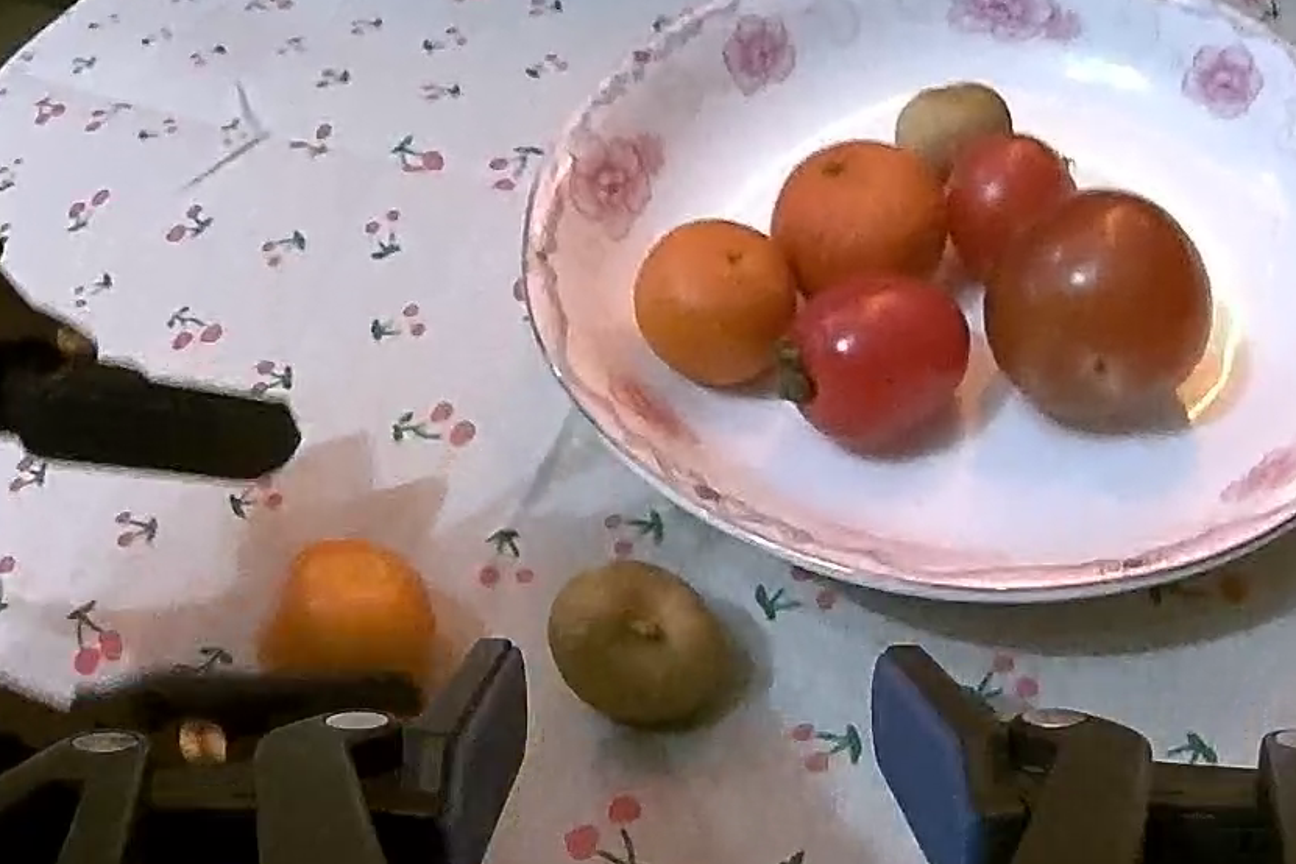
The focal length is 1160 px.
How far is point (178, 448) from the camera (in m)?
0.20
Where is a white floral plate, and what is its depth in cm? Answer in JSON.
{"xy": [1165, 95], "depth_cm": 25.7}
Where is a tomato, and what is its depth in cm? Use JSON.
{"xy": [880, 350], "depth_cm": 20.1}
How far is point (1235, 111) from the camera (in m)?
0.24
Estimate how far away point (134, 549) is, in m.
0.23
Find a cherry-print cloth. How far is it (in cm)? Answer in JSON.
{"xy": [265, 159], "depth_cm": 31.1}
